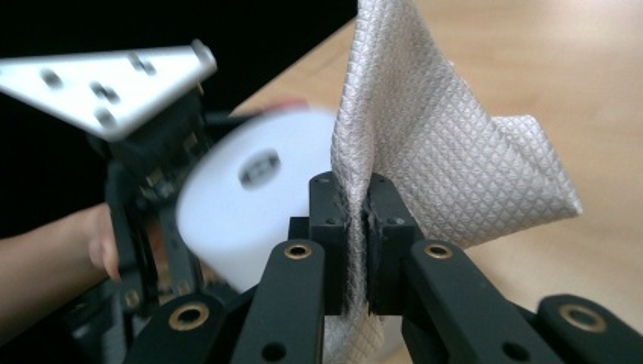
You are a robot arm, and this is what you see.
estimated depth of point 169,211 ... 16.3 centimeters
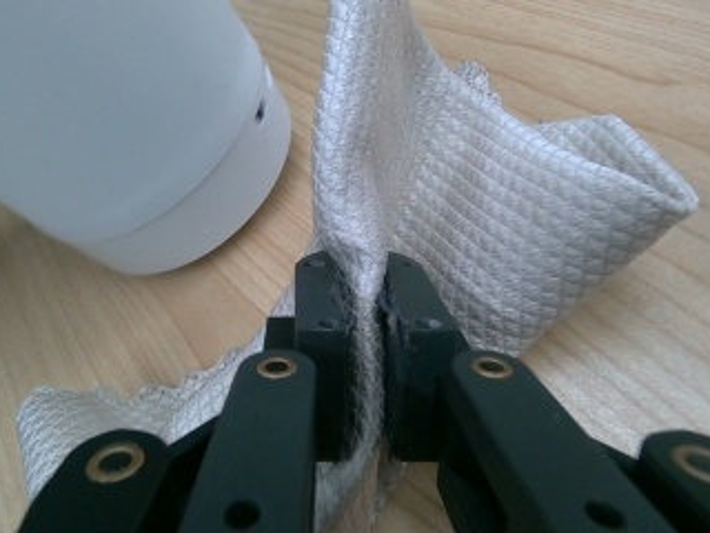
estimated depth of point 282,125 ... 14.0 centimeters
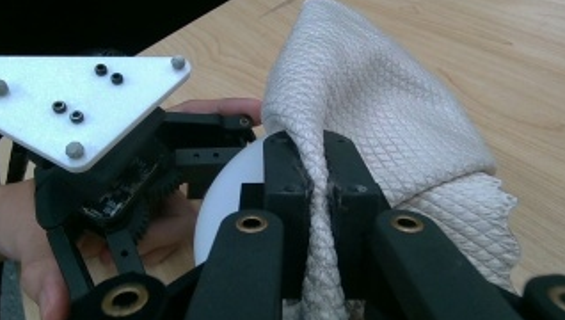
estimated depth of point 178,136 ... 20.2 centimeters
